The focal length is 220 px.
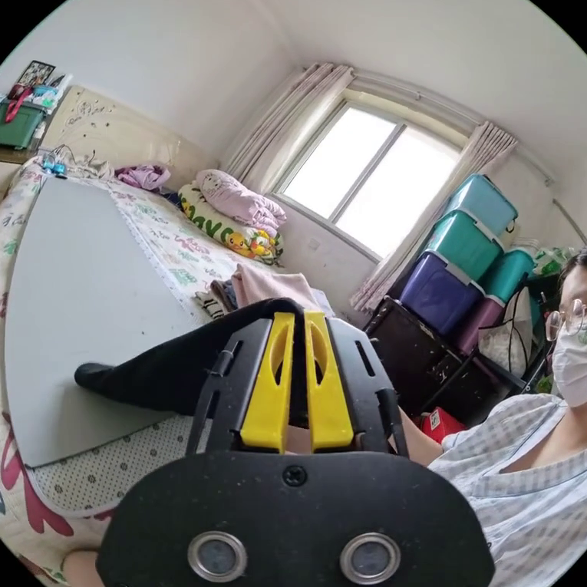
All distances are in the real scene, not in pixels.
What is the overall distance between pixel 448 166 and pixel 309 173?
1611 millimetres

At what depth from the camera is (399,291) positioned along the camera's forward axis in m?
1.507

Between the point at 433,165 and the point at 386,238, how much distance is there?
105.1cm

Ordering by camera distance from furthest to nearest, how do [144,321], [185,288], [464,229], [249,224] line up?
[249,224]
[464,229]
[185,288]
[144,321]

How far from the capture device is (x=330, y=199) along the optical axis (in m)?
2.286

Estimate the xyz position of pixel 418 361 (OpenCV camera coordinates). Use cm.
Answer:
(75.0, 39.7, 111.8)

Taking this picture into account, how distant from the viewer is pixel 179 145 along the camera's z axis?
78.54 inches

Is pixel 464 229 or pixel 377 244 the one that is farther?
pixel 377 244

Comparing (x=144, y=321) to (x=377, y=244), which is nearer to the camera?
(x=144, y=321)

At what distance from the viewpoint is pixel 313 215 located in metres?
2.219

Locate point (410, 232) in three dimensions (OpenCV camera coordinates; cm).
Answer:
(95.1, -51.6, 158.1)

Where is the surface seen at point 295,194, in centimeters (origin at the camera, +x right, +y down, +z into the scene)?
(2.1, -119.8, 246.7)

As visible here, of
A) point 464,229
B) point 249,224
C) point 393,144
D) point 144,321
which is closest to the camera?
point 144,321

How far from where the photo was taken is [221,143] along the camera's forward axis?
2420mm

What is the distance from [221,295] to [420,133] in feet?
9.141

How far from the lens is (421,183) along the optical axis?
186.2 cm

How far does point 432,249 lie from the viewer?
1.139 meters

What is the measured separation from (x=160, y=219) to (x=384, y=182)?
2.128m

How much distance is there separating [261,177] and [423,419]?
259.2 cm

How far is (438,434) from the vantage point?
652mm

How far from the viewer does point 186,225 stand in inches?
58.66

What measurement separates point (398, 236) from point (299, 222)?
1.010 meters

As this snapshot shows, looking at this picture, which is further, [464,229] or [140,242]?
[464,229]
